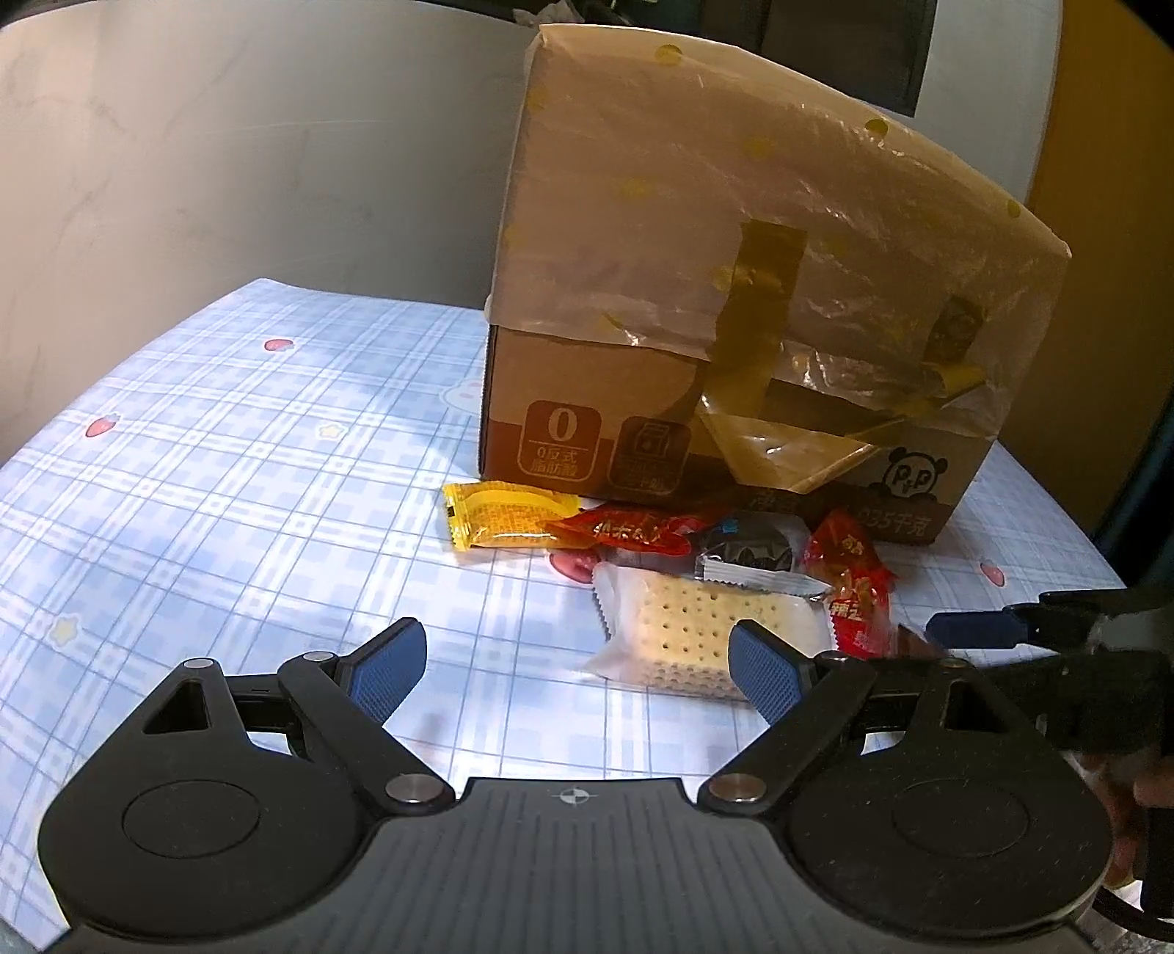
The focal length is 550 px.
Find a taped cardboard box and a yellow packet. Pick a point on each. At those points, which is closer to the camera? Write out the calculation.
Taped cardboard box: at (752, 289), depth: about 19.7 cm
Yellow packet: at (491, 511), depth: about 23.3 cm
Depths: 19.7 < 23.3
Closer: taped cardboard box
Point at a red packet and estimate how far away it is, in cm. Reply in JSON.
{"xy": [841, 558], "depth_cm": 24.5}
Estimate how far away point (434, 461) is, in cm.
26.8
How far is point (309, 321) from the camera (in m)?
0.392
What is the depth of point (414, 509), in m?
0.237
